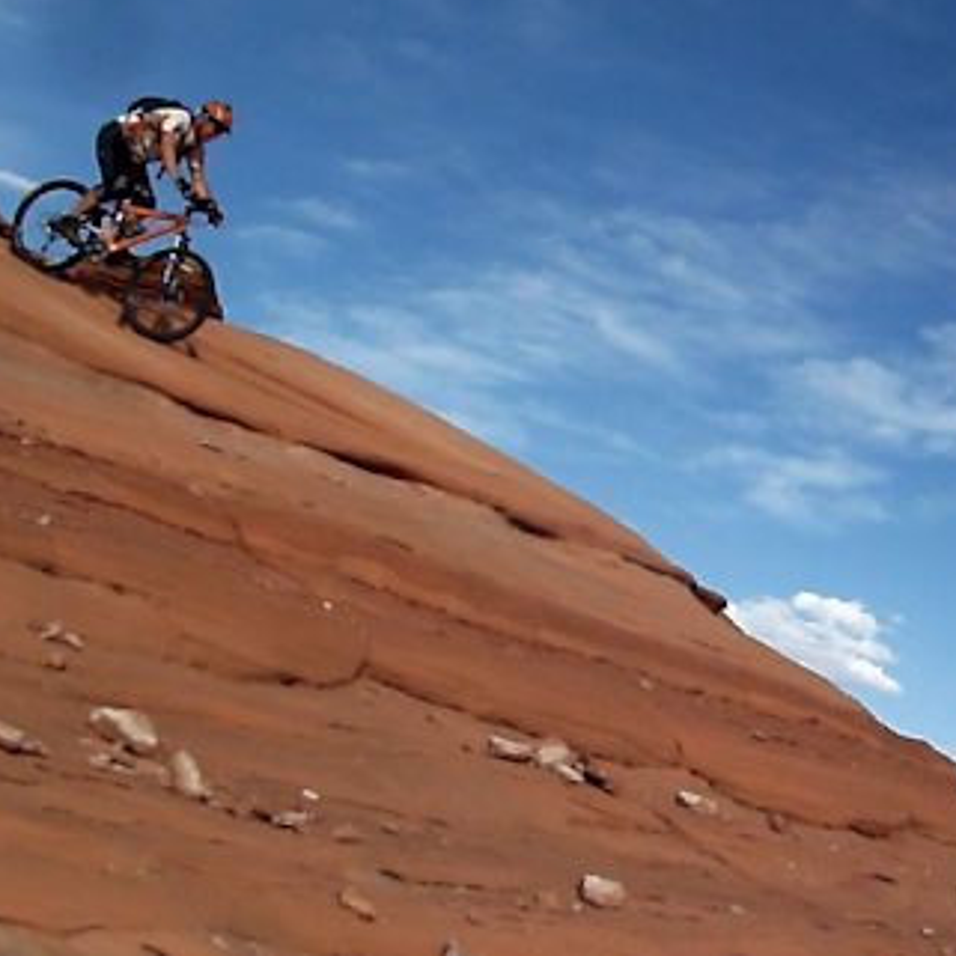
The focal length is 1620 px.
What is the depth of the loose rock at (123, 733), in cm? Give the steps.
Endpoints: (89, 710), (159, 744)
Real size ≈ 43.0 cm
Size in the image = √((159 - 89)² + (744 - 710)²) = 78 px
Distance from the camera = focal length · real size / size in the image = 1620 · 43.0 / 78 = 893.1 cm
